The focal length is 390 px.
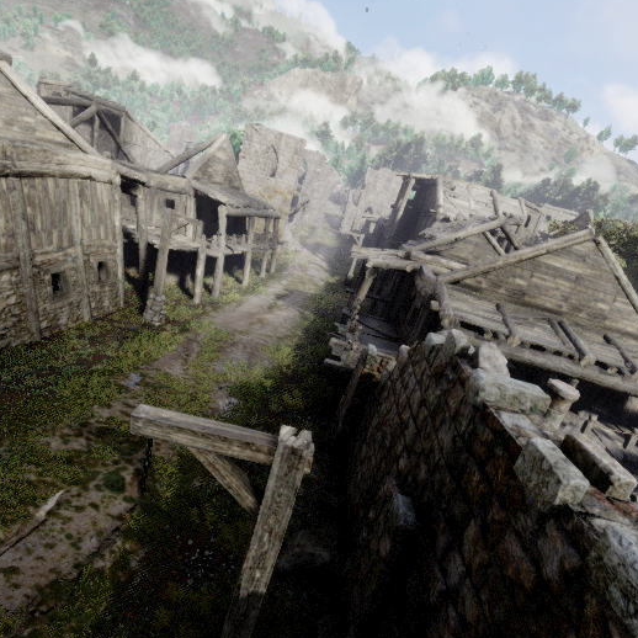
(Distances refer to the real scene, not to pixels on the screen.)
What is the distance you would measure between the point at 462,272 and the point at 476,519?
11904 millimetres

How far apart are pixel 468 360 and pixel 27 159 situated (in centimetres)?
1318

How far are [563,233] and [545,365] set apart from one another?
17295 millimetres

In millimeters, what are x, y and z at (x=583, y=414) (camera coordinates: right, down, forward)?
(9707, 3552, 14562)

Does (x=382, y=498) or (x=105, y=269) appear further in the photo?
(x=105, y=269)

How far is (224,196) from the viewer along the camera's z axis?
2387cm

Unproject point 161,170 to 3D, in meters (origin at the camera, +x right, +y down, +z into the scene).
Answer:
(-9.71, -9.07, 24.77)

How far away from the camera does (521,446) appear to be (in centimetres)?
342

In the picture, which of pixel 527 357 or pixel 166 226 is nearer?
pixel 527 357

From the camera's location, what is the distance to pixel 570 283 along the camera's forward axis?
47.1 feet

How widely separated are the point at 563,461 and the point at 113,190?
56.1ft

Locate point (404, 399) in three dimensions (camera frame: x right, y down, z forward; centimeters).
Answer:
(156, 149, 715)

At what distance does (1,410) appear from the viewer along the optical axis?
917cm

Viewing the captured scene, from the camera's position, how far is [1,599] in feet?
17.7

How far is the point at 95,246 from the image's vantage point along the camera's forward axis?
15.0 m

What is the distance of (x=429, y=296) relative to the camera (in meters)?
14.6

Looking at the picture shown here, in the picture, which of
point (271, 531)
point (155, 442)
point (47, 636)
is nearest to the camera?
point (271, 531)

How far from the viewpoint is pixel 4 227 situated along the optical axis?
11.0m

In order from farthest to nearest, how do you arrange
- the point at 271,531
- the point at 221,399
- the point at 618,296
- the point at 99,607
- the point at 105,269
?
the point at 105,269, the point at 618,296, the point at 221,399, the point at 99,607, the point at 271,531

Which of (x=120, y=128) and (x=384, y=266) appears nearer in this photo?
(x=384, y=266)

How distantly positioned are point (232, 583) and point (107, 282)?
13.5 m

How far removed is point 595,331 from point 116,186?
61.5 ft

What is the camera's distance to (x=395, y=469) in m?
6.49
